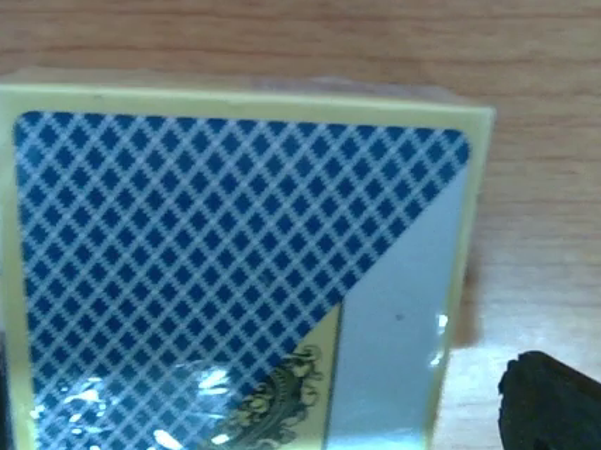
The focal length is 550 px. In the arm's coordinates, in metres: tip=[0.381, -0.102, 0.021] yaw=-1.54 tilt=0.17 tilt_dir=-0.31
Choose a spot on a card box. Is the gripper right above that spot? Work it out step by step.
Card box: at (224, 300)
Where the gripper would land: (256, 388)
Gap right in the picture ≈ -0.005 m
Gap up in the picture ≈ 0.023 m
Picture right, in the arm's axes = (cos(yaw), sin(yaw)) = (cos(-1.54), sin(-1.54)) = (0.031, -1.000)
Picture up, in the arm's axes = (-sin(yaw), cos(yaw)) = (1.000, 0.031)
Move = gap right · picture right + gap up · picture up = -0.005 · (0.031, -1.000) + 0.023 · (1.000, 0.031) = (0.023, 0.006) m
New position = tip + move = (0.381, -0.102) + (0.023, 0.006) = (0.404, -0.096) m
Distance to move = √(0.023² + 0.006²) = 0.024 m
Lined up (within 0.02 m)? 0.024 ≥ 0.02, so no
